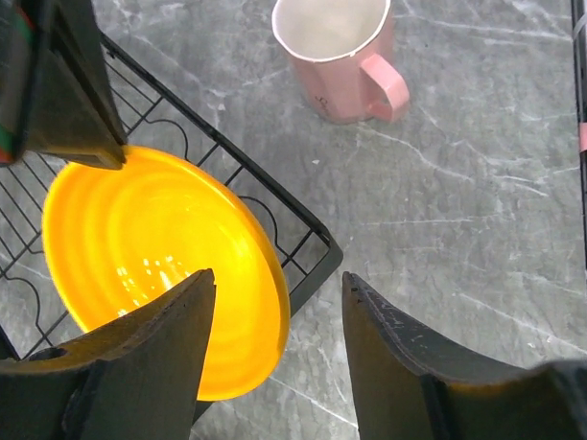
Operator: Toward which side of the frame must the orange-yellow bowl seen at column 146, row 222 be moved to get to the pink mug? Say left or right.
Robot: right
Operator: depth relative to the camera, the pink mug vs the orange-yellow bowl seen at column 146, row 222: farther or closer?
Robot: farther
Operator: relative to the orange-yellow bowl seen at column 146, row 222, is the pink mug down or up in the photo
Robot: up
